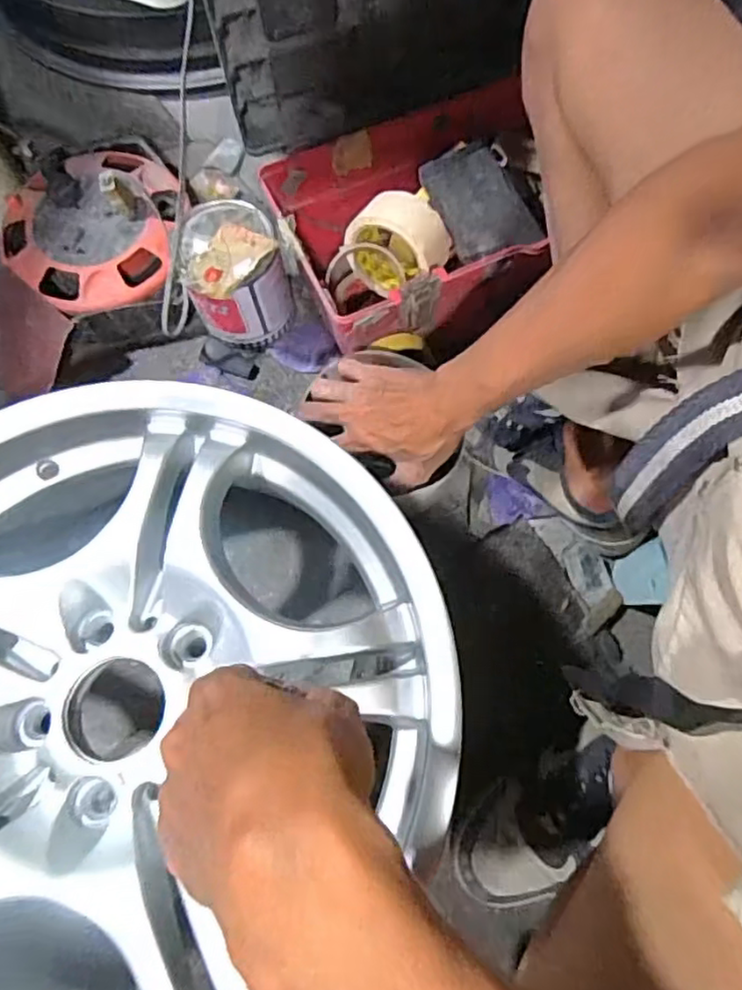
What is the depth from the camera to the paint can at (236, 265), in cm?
68.2
